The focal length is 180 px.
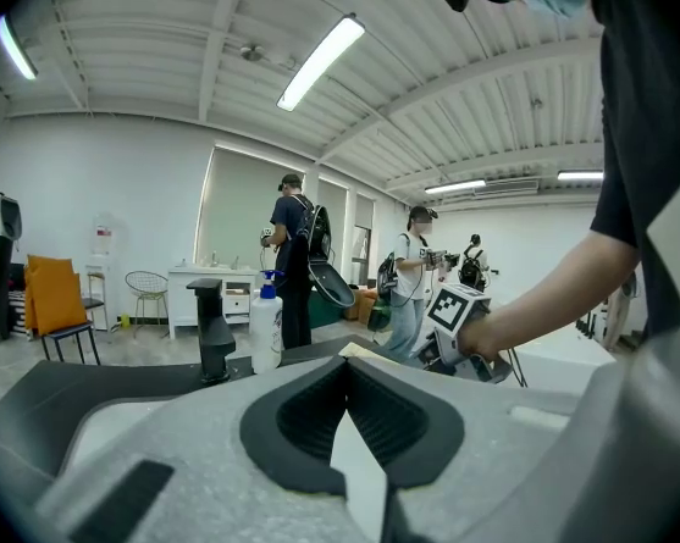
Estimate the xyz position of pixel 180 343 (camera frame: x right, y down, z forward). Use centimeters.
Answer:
(-176.4, 79.9, 160.7)

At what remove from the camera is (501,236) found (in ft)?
10.18

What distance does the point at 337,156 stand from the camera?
3150 millimetres

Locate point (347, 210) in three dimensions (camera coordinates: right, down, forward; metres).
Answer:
(0.153, -1.309, 3.820)

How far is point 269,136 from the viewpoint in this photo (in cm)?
238.0

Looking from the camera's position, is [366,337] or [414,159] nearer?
[366,337]

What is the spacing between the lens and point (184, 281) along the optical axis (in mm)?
1745

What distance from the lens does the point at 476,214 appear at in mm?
3488

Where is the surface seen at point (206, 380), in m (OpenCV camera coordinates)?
(-0.239, 0.196, 0.265)

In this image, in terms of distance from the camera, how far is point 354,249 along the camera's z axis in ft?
13.91

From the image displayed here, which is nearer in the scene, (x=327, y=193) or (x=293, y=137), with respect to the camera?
(x=293, y=137)

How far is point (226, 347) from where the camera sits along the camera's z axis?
205 mm

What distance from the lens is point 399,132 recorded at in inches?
80.02

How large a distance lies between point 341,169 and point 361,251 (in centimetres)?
194.1

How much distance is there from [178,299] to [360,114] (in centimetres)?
324.1

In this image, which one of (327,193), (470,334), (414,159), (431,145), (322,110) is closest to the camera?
(470,334)

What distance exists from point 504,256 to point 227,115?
5.55 metres

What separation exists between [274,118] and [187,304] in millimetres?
2746

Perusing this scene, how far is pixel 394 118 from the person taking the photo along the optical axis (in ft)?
6.00

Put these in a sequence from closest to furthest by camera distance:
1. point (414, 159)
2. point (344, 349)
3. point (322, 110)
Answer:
point (344, 349)
point (322, 110)
point (414, 159)

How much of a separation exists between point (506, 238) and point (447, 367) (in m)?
4.39

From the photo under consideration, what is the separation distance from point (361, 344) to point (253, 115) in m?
3.17

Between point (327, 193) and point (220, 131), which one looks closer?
point (220, 131)
